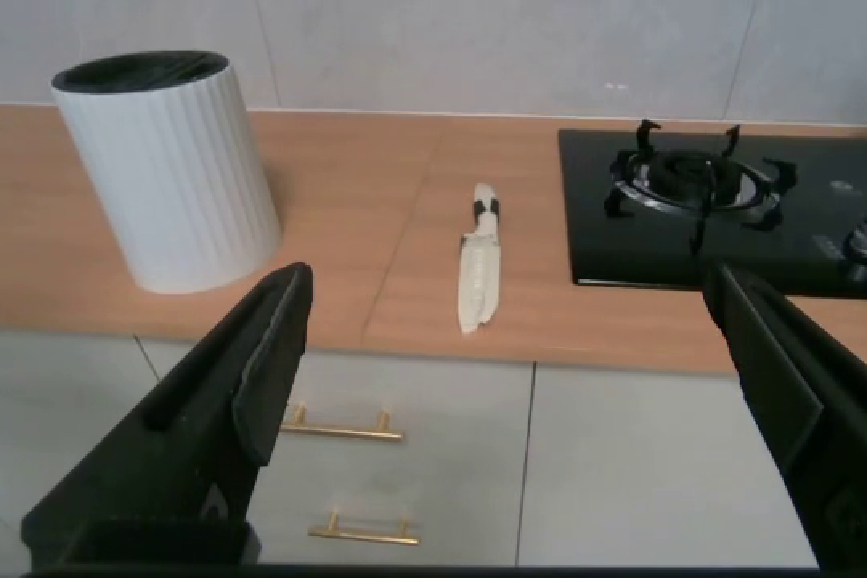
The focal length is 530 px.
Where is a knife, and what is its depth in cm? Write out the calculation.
Location: (479, 276)
Edge pixels: (459, 258), (499, 260)
Apparent size = √((499 − 459)² + (260 − 258)²) = 40 px
Real size ≈ 4.3 cm
Depth = focal length × real size / apparent size = 530 × 4.3 / 40 = 57.0 cm
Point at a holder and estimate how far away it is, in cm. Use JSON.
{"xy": [172, 169], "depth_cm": 44.5}
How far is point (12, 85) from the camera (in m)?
1.017
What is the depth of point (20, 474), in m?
0.736
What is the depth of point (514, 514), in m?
0.671
